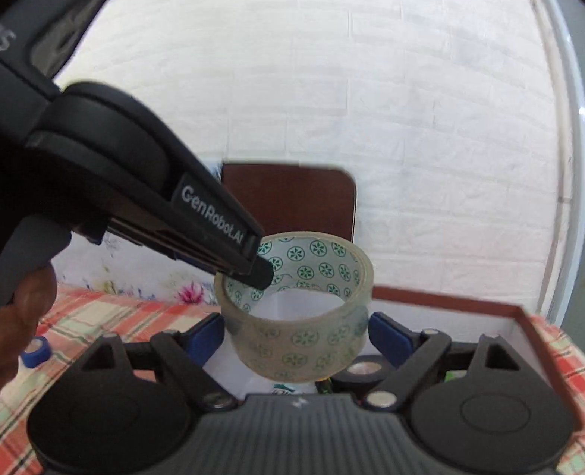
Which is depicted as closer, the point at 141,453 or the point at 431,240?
the point at 141,453

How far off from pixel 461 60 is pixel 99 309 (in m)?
0.766

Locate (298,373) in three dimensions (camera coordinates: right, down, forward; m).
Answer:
(0.002, 0.058, 0.108)

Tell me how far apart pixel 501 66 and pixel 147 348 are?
2.125ft

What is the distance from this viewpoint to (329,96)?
0.395 m

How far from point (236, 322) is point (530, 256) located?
59.0 centimetres

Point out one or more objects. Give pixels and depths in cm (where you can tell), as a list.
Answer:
- red-rimmed white box [516, 316]: 20.7 cm
- small blue tape roll [37, 352]

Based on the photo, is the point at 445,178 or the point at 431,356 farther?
the point at 445,178

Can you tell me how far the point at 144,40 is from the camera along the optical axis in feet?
1.271

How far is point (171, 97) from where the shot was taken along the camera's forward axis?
40.9 centimetres

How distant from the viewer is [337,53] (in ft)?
1.242

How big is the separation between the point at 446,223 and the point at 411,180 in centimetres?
9.6

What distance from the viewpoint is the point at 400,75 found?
377mm

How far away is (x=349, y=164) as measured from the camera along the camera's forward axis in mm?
413

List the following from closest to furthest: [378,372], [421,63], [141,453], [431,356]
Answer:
[141,453]
[431,356]
[378,372]
[421,63]

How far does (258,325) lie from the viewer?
0.101 meters

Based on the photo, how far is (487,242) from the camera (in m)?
0.415

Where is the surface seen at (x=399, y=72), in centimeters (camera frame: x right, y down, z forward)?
(17.4, -27.7, 37.6)
